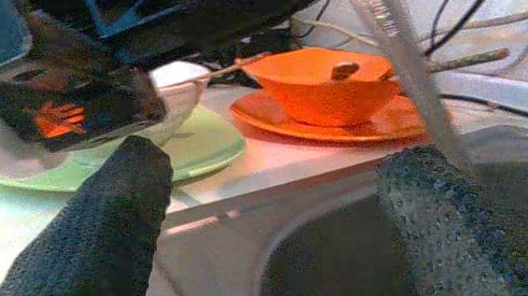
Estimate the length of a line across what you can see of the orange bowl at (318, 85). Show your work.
Real span ~ 13.4 cm
Opposite edges: (253, 77), (393, 96)
Apparent span = sqrt((393 - 253)**2 + (96 - 77)**2) = 141 px
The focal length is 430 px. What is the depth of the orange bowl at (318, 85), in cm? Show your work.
Distance = focal length * real span / apparent span = 430 * 13.4 / 141 = 40.9 cm
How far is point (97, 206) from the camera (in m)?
0.075
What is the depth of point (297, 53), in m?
0.538
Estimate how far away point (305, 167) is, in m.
0.346
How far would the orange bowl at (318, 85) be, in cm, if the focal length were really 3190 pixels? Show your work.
Distance = focal length * real span / apparent span = 3190 * 13.4 / 141 = 303.2 cm
